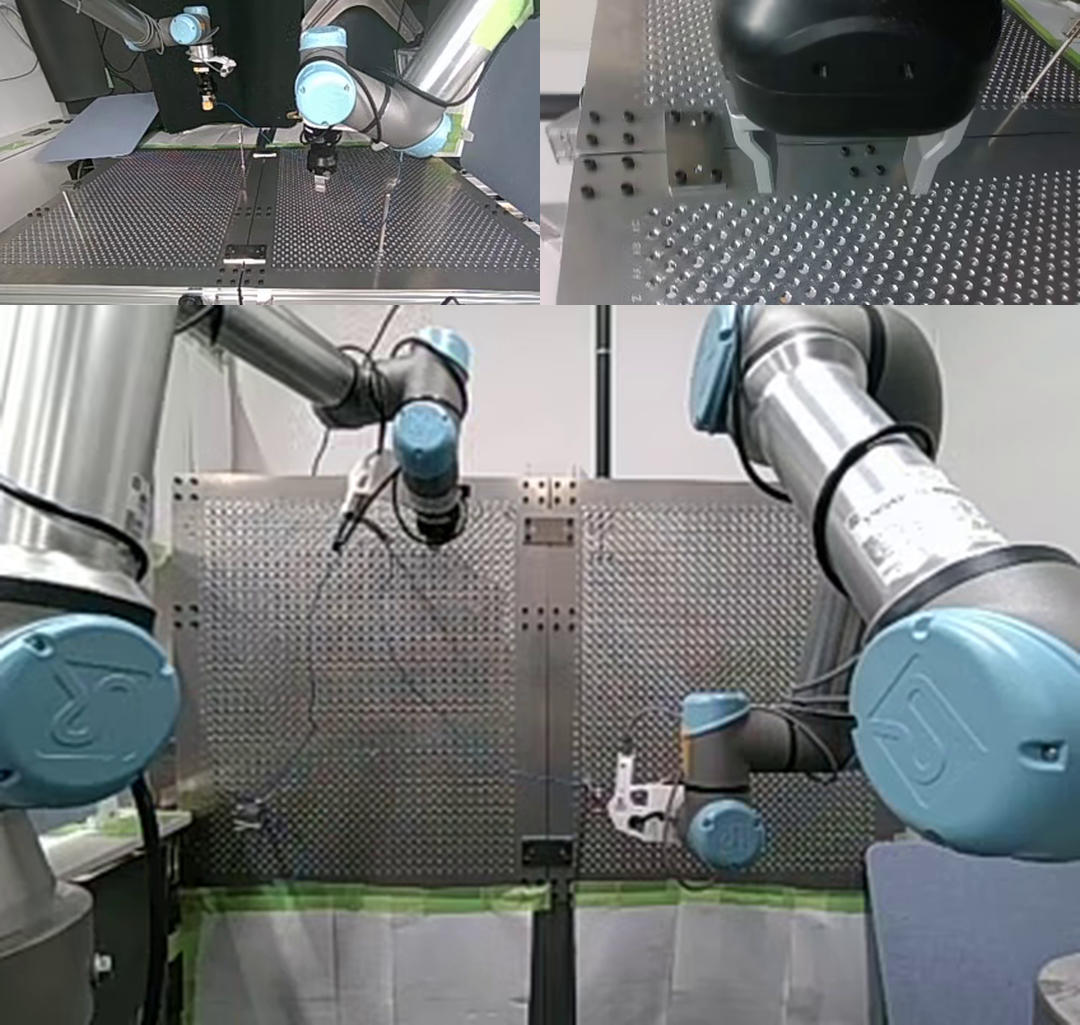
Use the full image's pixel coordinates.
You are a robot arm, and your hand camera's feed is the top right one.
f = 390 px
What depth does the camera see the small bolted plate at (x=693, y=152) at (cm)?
36 cm.
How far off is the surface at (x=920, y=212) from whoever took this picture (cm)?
38 cm.
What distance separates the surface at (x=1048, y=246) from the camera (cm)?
40 cm.
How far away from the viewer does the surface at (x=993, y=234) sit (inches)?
15 in.
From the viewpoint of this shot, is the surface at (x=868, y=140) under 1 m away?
Yes.
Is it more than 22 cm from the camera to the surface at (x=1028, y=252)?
Yes.
